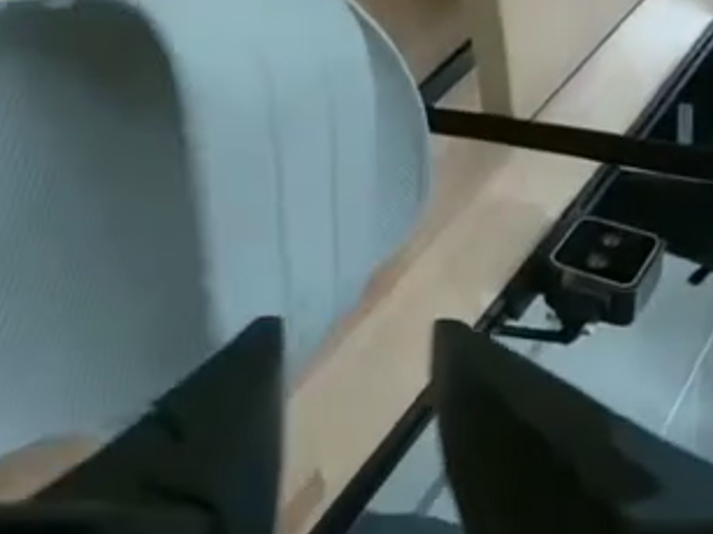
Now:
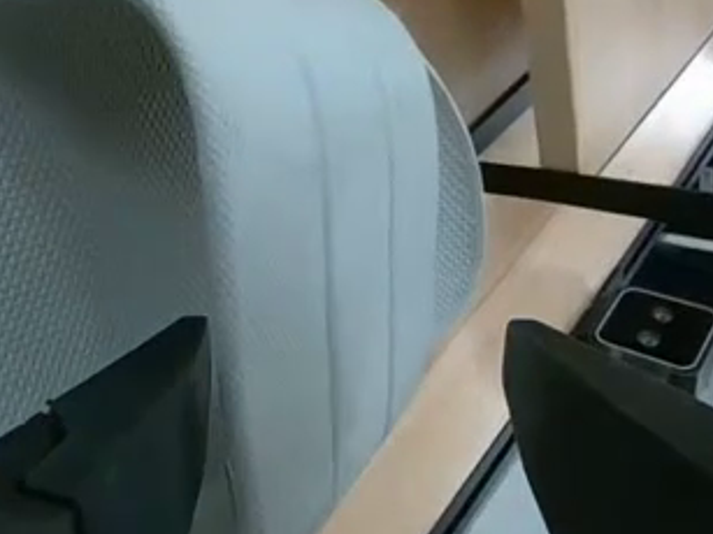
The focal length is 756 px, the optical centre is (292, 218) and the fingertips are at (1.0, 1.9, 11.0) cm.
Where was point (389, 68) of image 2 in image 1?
[333, 52]
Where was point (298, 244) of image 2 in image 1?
[258, 203]
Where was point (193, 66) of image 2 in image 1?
[180, 65]
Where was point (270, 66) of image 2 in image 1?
[238, 61]
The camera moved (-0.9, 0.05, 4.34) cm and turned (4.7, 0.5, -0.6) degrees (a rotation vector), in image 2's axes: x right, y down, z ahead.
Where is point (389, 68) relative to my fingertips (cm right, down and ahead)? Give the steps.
Match in image 1: (333, 52)
Lens distortion: small
Without the rotation = (333, 52) rotated by (-4.7, -0.5, 0.6) degrees = (327, 116)
Parallax in x = 327 - 389 = -62 px
Pixels from centre = 327 - 292 = 35 px
Depth = (focal length * move right - pixels from centre * move ahead) / parallax = (756 * (-0.9) - 35 * 4.34) / (-62) = (-680.4 - 151.9) / (-62) = -832.3 / (-62) = 13.4 cm
Right of the camera = (x - centre x) * depth / focal length = (389 - 292) * 13.4 / 756 = 1.7 cm
Down from the camera = (y - centre y) * depth / focal length = (68 - 218) * 13.4 / 756 = -2.7 cm
From the fingertips = (right, down, depth) - fingertips = (1.7, -2.7, 13.4) - (1.0, 1.9, 11.0) = (0.7, -4.6, 2.4) cm
Would closing now pinch that exact spot? no
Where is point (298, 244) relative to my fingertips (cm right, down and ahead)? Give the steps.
Match in image 1: (258, 203)
Lens distortion: small
Without the rotation = (258, 203) rotated by (-4.7, -0.5, 0.6) degrees = (251, 265)
Parallax in x = 251 - 298 = -47 px
Pixels from centre = 251 - 292 = -41 px
Depth = (focal length * move right - pixels from centre * move ahead) / parallax = (756 * (-0.9) - (-41) * 4.34) / (-47) = (-680.4 - (-177.94)) / (-47) = -502.46 / (-47) = 10.7 cm
Right of the camera = (x - centre x) * depth / focal length = (298 - 292) * 10.7 / 756 = 0.1 cm
Down from the camera = (y - centre y) * depth / focal length = (244 - 218) * 10.7 / 756 = 0.4 cm
From the fingertips = (right, down, depth) - fingertips = (0.1, 0.4, 10.7) - (1.0, 1.9, 11.0) = (-0.9, -1.5, -0.3) cm
Would closing now pinch that exact spot? maybe
